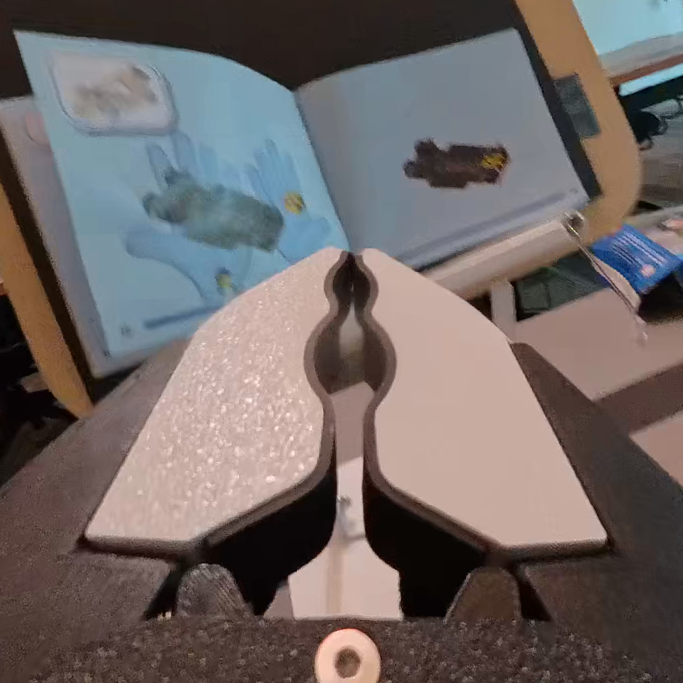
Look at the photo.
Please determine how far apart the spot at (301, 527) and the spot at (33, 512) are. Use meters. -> Looks like 0.032 m.
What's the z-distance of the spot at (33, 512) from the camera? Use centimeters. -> I'd say 6.9 cm.
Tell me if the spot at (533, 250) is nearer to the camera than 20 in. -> yes
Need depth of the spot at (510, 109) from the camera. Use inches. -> Somewhere near 11.2 in.
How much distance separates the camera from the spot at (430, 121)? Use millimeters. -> About 275 mm.
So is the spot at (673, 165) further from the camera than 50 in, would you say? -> yes
